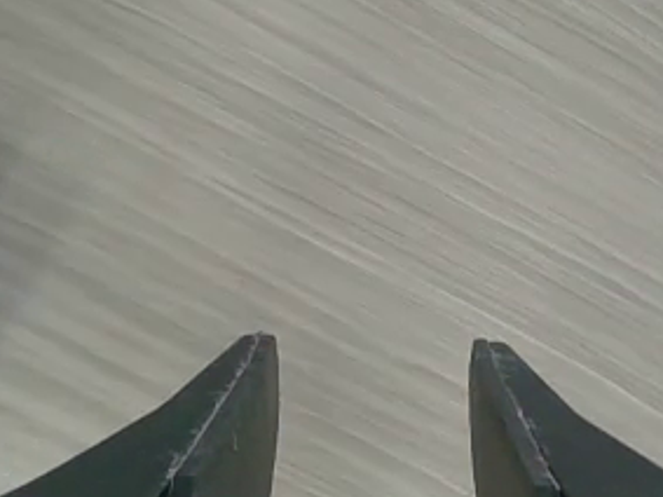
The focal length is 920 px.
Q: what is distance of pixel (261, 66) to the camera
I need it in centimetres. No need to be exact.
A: 40 centimetres
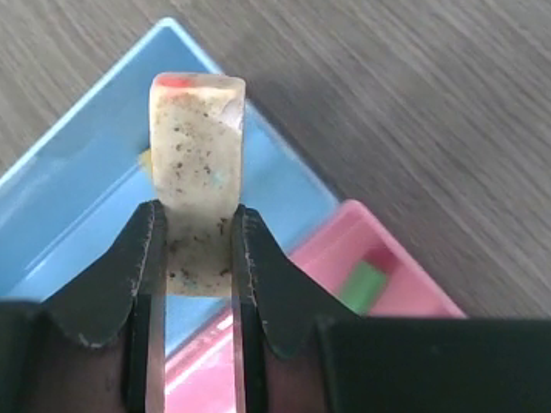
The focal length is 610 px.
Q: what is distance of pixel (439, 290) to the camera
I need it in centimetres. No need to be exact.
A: 22 centimetres
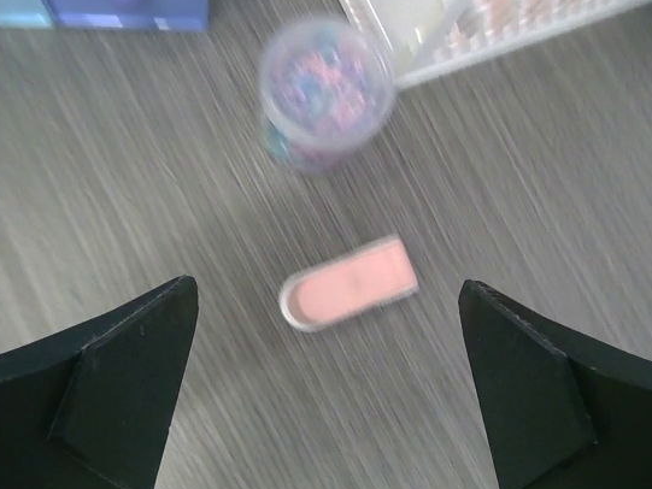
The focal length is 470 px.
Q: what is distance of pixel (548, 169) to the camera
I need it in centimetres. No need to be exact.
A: 28 centimetres
